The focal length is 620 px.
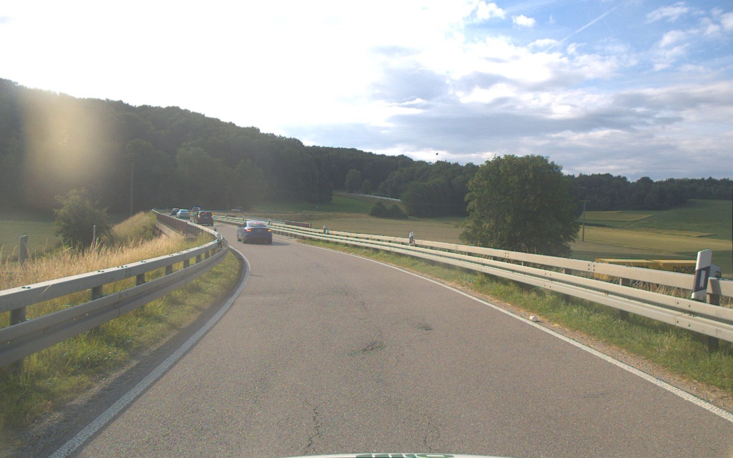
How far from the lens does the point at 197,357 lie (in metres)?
7.45

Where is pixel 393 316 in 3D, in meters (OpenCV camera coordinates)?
(0.35, 1.46, 10.30)

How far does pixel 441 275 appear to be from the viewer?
682 inches

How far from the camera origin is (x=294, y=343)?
819cm

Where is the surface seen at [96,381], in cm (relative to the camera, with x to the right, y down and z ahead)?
(-280, 151, 626)

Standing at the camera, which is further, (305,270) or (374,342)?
(305,270)

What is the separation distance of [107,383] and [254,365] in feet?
4.98

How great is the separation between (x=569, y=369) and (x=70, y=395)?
4907 mm

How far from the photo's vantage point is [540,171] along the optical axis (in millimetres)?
52578

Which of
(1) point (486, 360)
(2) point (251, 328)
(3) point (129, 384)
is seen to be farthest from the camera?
(2) point (251, 328)

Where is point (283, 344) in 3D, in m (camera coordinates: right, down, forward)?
(-1.16, 1.49, 8.04)

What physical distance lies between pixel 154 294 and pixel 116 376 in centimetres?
309

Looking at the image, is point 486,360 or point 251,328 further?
point 251,328

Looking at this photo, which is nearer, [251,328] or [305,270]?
[251,328]

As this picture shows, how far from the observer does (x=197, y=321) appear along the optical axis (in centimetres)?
1031

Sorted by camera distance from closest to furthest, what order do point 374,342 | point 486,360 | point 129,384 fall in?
point 129,384 < point 486,360 < point 374,342

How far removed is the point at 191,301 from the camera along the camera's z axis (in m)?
12.3

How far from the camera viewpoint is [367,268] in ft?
69.8

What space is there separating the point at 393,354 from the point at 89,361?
11.1 feet

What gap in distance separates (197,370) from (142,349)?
1.35 metres

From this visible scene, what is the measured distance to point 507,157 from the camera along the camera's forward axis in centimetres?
5390

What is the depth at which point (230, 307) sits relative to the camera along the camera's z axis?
11861mm

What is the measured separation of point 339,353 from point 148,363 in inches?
86.5
